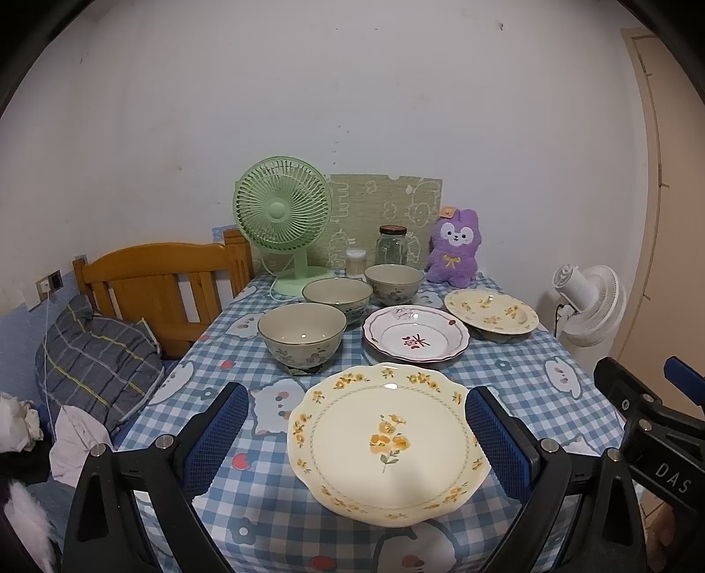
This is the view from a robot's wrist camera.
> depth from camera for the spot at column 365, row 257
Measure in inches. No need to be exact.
The camera is 28 in from the spot at column 365, row 257.
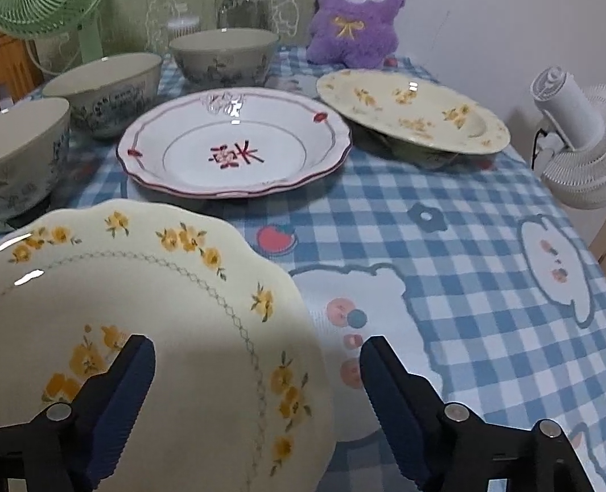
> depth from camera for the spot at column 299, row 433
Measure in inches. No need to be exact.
The camera is 4 in from the spot at column 299, row 433.
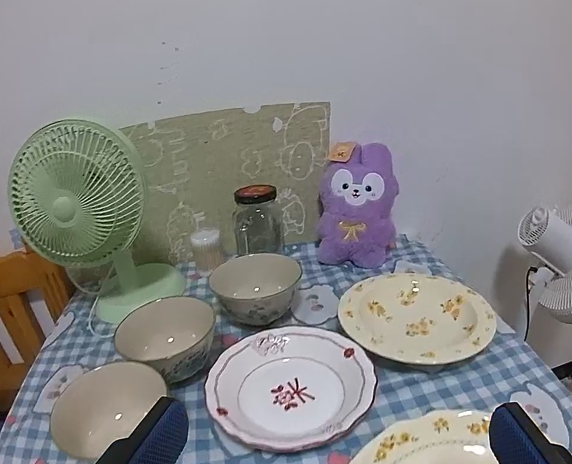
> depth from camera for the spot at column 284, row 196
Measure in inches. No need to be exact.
The camera is 27 in from the spot at column 284, row 196.
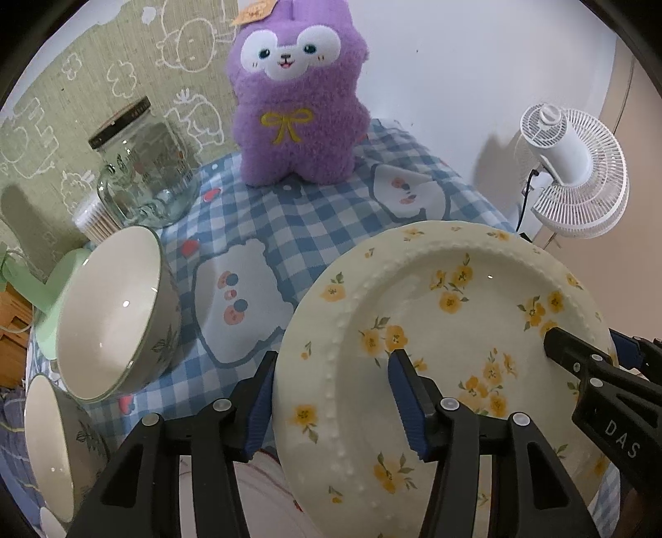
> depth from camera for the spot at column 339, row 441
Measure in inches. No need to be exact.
The camera is 3 in from the spot at column 339, row 441.
